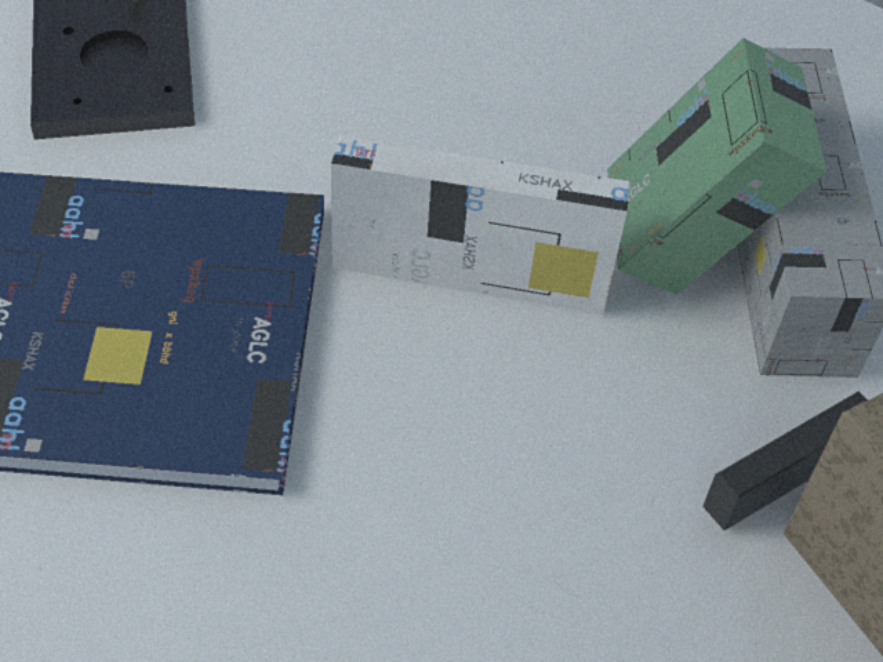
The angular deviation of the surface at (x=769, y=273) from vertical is 0°.
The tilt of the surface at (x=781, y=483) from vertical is 0°.
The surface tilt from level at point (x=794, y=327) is 90°.
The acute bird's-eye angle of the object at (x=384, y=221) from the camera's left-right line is 10°.
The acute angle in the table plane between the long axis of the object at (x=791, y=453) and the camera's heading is 52°.
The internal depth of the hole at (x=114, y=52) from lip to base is 0.005 m.
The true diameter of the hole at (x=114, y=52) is 0.031 m.
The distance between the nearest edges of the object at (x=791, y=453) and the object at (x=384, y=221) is 0.087 m.
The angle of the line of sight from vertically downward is 38°.
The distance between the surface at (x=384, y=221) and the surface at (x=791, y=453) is 0.170 m.
